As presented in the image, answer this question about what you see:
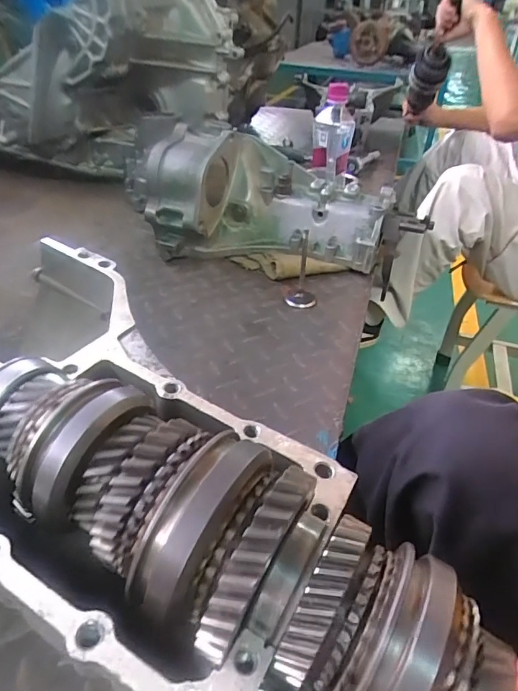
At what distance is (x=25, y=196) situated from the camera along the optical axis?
0.845 m

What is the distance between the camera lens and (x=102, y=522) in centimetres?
19.8

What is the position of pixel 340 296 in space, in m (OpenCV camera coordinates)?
(0.103, -0.063, 0.585)

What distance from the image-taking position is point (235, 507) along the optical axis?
172 millimetres

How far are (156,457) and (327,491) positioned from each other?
3.45 inches

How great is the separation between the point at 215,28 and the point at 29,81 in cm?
33.2

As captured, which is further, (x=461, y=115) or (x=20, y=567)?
(x=461, y=115)

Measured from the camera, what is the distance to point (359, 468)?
14.69 inches

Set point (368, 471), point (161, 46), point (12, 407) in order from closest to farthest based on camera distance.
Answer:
point (12, 407) → point (368, 471) → point (161, 46)

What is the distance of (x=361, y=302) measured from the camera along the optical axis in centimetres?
57.2

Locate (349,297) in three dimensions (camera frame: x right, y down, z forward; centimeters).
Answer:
(11.5, -6.0, 58.2)

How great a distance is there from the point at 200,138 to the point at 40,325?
0.369 metres

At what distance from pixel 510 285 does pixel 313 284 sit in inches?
27.51

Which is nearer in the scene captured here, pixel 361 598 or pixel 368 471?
pixel 361 598

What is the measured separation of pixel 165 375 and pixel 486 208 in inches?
36.97

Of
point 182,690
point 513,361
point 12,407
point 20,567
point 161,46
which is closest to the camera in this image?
point 182,690

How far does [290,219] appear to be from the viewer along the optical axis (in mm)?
647

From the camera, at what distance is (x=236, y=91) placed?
46.68 inches

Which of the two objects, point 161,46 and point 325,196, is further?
point 161,46

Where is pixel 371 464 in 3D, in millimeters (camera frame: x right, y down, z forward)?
(87, 92, 357)

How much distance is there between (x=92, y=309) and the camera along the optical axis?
366mm

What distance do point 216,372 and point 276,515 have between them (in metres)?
0.288

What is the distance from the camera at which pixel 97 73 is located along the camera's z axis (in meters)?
0.777
